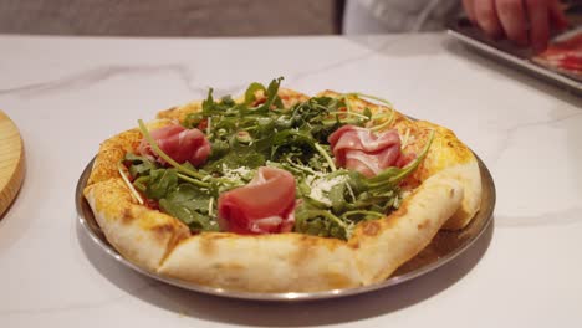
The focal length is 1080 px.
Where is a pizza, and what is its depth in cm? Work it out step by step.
Pixel: (281, 190)
Endpoints: (87, 198), (479, 183)
Size in pixels = √((479 - 87)² + (198 - 183)²) = 392 px
True size ≈ 28.6 cm
Distance from the camera = focal length × true size / size in pixels = 1080 × 28.6 / 392 = 78.8 cm
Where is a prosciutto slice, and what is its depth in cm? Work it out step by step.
Pixel: (367, 149)
Endpoints: (330, 143), (412, 157)
Size in pixels = √((412 - 330)² + (157 - 143)²) = 83 px
True size ≈ 6.3 cm
Distance from the camera = focal length × true size / size in pixels = 1080 × 6.3 / 83 = 82.0 cm
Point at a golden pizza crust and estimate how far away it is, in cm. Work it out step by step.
Pixel: (290, 250)
Endpoints: (103, 231), (476, 209)
Size in pixels = √((476 - 103)² + (231 - 209)²) = 374 px
True size ≈ 25.3 cm
Distance from the camera = focal length × true size / size in pixels = 1080 × 25.3 / 374 = 73.1 cm
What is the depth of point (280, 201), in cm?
75.4
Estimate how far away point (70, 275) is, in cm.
78.6
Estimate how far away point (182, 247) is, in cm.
72.5
